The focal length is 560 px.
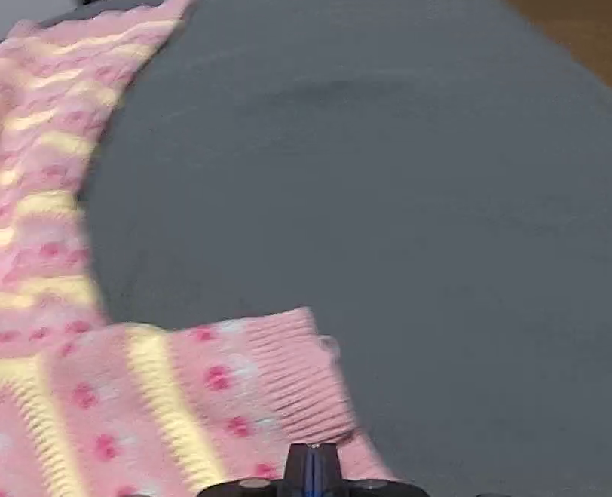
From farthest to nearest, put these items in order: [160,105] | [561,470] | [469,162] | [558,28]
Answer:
[558,28] > [160,105] > [469,162] > [561,470]

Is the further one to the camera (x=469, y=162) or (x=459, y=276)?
(x=469, y=162)

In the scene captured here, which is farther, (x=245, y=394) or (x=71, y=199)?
(x=71, y=199)

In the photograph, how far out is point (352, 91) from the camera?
0.950 feet

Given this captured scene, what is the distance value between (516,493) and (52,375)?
0.506 feet

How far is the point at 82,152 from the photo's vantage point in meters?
0.28

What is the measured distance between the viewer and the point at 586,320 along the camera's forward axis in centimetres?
17.7

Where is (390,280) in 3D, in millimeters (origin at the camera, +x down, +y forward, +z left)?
(11, 199, -31)

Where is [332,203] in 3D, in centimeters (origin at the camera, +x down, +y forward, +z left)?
(-1.9, 23.0, -1.1)

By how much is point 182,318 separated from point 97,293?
4.3 centimetres

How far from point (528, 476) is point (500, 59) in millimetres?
245

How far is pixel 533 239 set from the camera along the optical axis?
0.20 meters

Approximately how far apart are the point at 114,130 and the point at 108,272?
0.375 ft

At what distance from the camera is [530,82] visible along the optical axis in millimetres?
283

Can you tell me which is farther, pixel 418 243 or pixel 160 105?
pixel 160 105

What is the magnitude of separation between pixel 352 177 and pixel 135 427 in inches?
5.48

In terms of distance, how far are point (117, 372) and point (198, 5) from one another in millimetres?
350

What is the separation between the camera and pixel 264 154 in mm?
260

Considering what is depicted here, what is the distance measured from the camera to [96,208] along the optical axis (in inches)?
9.96

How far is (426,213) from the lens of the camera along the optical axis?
220 millimetres

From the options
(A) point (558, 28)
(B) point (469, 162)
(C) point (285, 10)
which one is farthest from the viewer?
(A) point (558, 28)

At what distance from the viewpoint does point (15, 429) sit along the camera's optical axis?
16.1cm

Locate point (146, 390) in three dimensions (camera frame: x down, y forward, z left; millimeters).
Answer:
(43, 162, 49)
